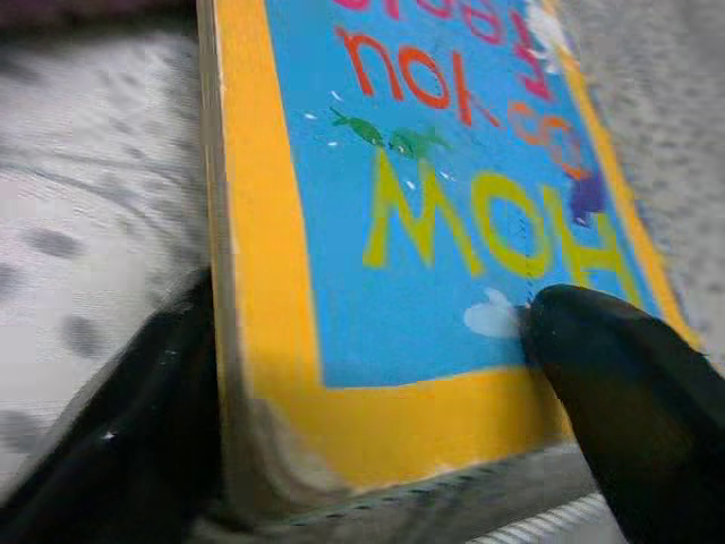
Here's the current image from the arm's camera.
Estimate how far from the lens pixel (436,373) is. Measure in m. 0.085 m.
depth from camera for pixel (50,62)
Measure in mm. 99 mm.
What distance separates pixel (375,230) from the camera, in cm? 9.2 cm.
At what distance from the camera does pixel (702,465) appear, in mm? 58 mm.
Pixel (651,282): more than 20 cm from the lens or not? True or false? False.
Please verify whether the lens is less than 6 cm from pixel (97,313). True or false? False.
